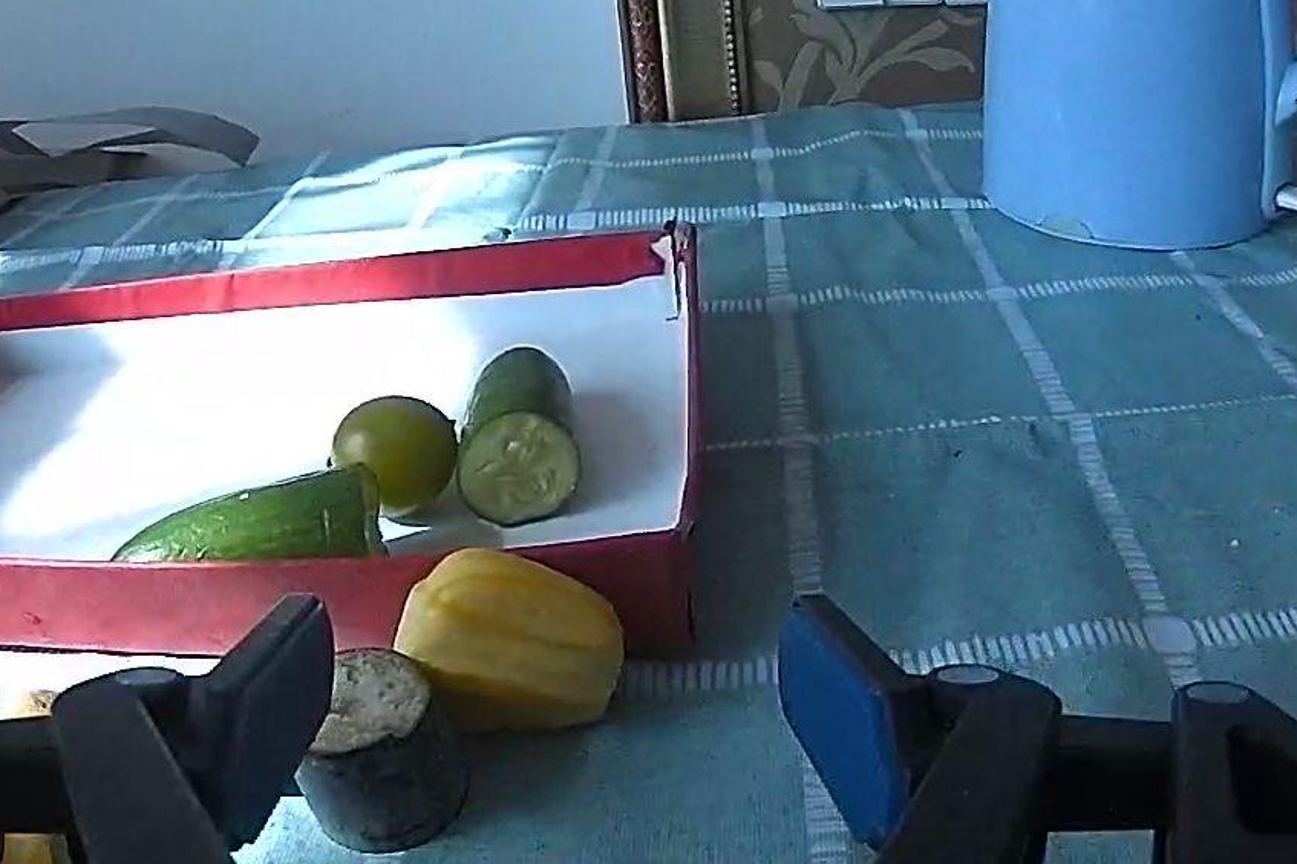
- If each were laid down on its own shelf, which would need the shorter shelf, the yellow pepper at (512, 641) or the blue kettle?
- The yellow pepper.
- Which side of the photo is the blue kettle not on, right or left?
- Left.
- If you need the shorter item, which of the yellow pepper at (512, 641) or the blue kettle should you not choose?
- The blue kettle.
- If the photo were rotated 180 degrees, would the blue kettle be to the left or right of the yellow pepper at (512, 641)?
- Left.
